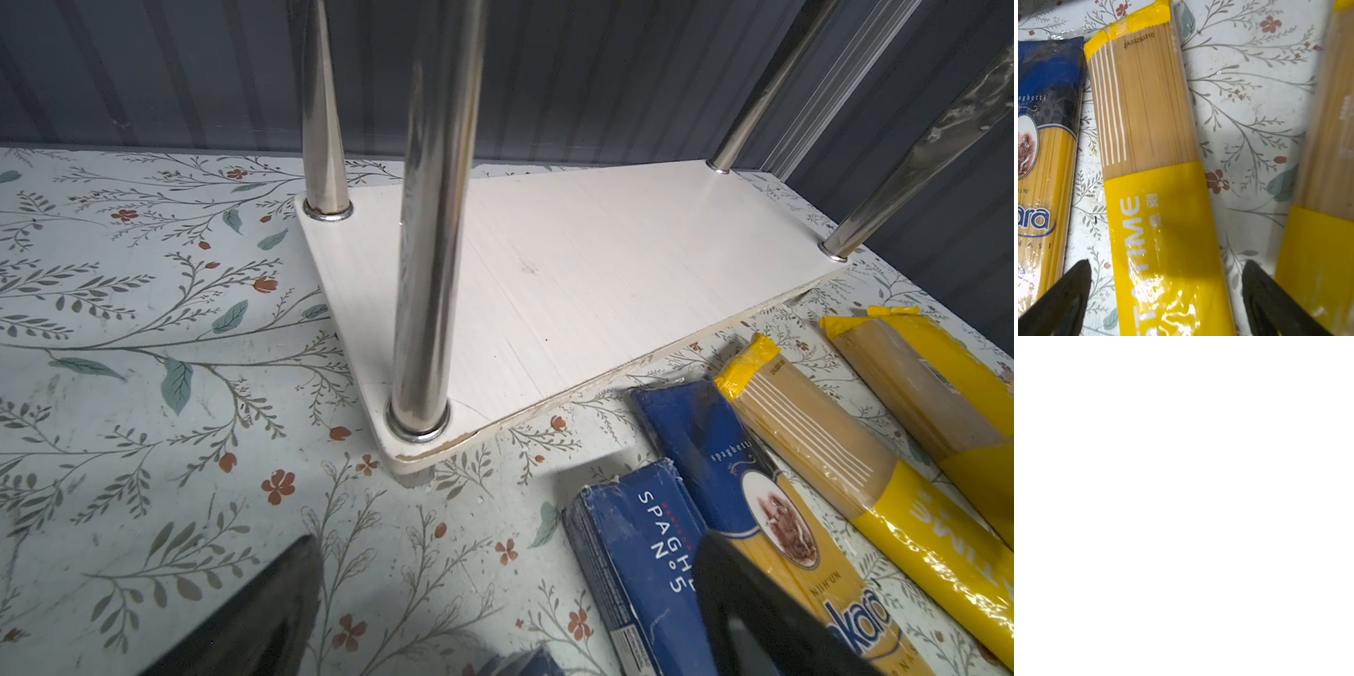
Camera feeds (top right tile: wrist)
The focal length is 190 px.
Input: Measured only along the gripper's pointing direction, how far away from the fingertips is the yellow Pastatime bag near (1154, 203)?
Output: 47 millimeters.
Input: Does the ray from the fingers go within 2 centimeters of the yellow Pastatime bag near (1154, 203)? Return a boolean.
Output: True
